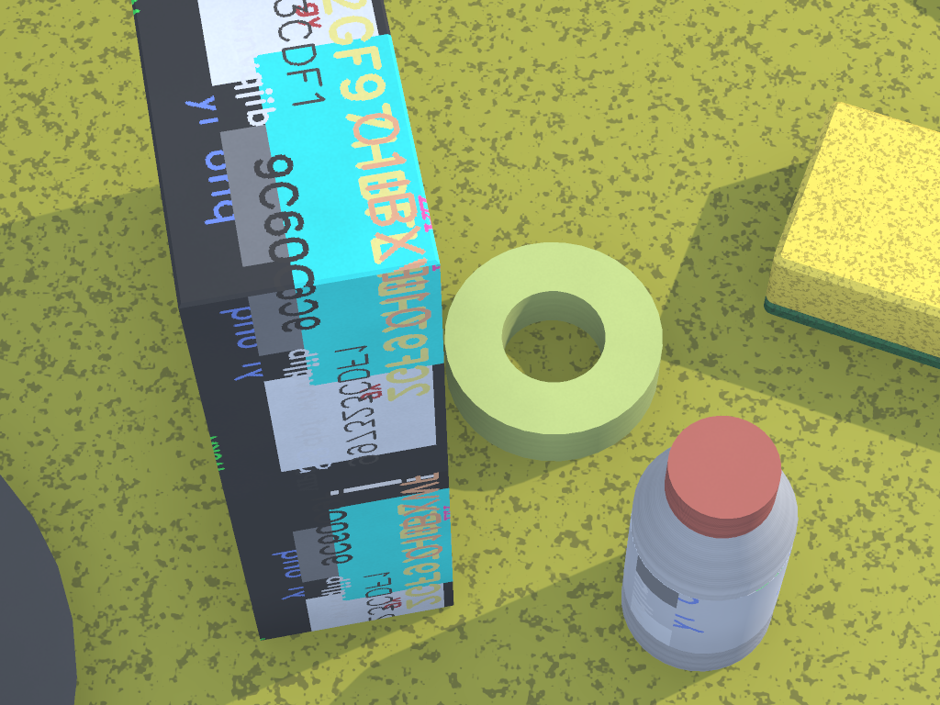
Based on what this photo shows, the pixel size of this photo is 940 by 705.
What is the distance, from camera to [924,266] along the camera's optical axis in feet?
2.344

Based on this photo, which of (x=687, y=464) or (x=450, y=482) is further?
(x=450, y=482)

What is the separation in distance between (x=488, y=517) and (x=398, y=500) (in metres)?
0.092

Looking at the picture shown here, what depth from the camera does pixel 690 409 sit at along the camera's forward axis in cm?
72.9

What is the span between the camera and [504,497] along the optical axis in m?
0.716

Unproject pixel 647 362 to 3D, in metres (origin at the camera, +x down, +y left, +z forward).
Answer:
(0.003, -0.054, 0.716)

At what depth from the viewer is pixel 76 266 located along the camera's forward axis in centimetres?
75.5

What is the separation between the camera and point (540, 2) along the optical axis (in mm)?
803

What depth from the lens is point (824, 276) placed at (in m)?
0.714

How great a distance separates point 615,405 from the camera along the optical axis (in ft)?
2.327

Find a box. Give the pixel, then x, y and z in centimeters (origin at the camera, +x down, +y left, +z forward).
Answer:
(307, 299), at (-1.2, 3.6, 52.1)

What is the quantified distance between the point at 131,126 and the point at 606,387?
190 millimetres

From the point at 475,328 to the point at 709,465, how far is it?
0.128 meters

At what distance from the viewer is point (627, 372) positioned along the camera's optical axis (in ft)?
2.344

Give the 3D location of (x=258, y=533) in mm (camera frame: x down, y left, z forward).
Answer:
(49, 57, 626)

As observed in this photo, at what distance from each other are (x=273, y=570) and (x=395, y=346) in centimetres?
12.5

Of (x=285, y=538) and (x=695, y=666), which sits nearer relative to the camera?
(x=285, y=538)

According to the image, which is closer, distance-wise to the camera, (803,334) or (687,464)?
(687,464)
